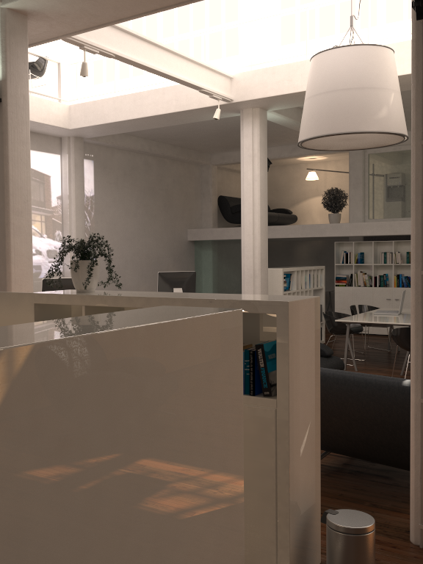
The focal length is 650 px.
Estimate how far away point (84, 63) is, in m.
8.650
